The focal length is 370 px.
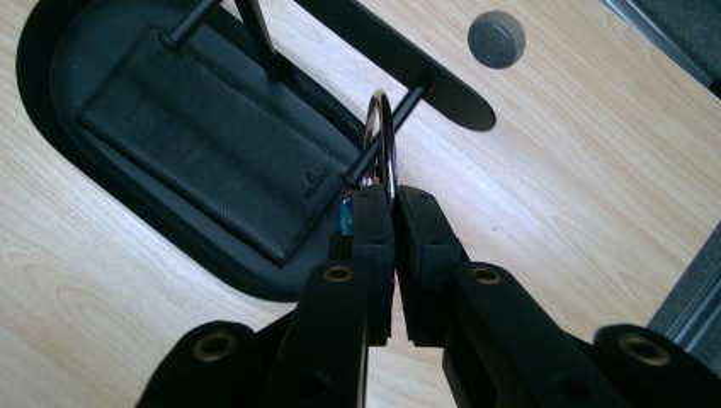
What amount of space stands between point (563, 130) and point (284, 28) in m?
0.247

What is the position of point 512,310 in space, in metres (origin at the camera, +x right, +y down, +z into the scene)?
(0.026, 0.018, 0.063)

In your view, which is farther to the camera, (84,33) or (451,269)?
(84,33)

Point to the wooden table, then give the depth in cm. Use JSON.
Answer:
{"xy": [577, 170], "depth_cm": 31.2}

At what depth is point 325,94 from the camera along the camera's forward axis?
0.296m

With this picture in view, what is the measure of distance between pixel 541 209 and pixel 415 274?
26.9cm

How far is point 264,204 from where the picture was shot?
283mm

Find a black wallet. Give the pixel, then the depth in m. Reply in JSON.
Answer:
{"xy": [204, 141], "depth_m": 0.278}

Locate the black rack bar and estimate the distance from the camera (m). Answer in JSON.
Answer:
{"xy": [408, 68], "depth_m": 0.119}

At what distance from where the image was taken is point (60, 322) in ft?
0.929

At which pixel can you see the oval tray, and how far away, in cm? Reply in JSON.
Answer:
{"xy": [58, 77], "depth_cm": 28.4}

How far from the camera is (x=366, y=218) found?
3.60 inches

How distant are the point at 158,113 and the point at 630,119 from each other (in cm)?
38.4

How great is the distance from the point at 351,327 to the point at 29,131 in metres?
0.346

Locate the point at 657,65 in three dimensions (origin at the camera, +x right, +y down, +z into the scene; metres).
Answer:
(0.258, -0.120, 0.319)

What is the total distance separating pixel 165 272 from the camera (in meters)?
0.289

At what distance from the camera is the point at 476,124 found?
0.126 metres

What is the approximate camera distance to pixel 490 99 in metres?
0.308

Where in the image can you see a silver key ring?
[386, 141]

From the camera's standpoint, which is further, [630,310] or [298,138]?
[630,310]

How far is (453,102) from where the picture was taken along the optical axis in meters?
0.119

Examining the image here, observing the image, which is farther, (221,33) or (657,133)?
(657,133)
